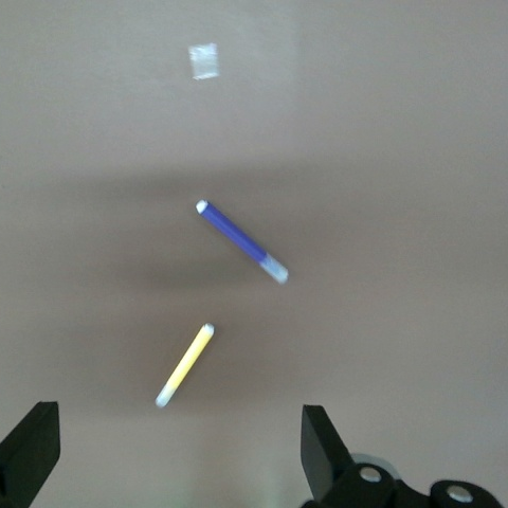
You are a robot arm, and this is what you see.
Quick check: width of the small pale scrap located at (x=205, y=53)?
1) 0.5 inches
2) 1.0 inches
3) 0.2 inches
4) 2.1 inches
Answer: 2
